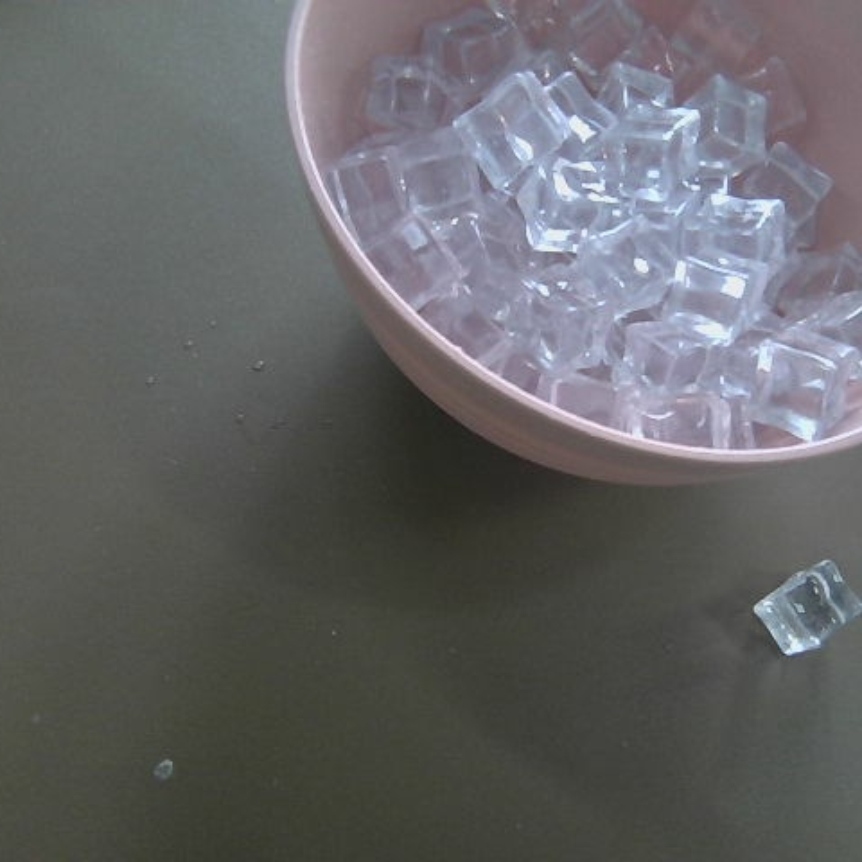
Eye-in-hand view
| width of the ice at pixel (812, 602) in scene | 0.025 m. |
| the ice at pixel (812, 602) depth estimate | 0.298 m. |
